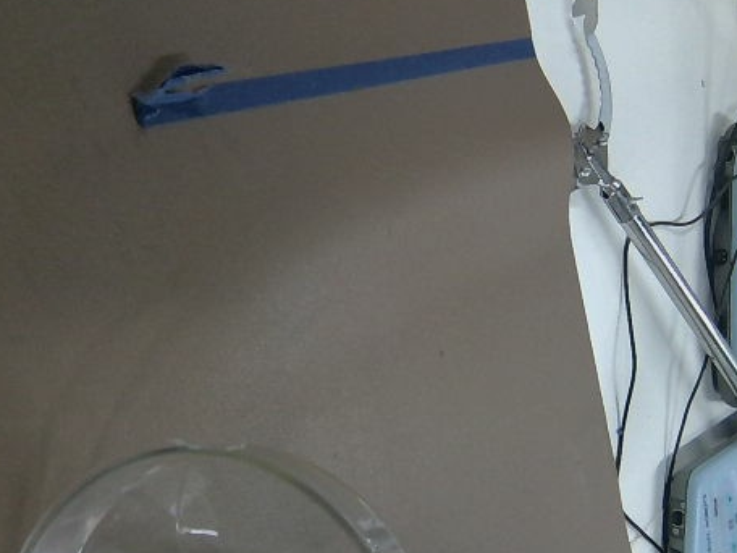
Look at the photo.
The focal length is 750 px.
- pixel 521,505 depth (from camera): 35.6 cm
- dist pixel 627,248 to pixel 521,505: 35.2 cm
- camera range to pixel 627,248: 64.5 cm
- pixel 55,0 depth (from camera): 22.1 cm
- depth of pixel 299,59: 28.0 cm
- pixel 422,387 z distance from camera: 31.5 cm
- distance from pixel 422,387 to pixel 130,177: 14.8 cm
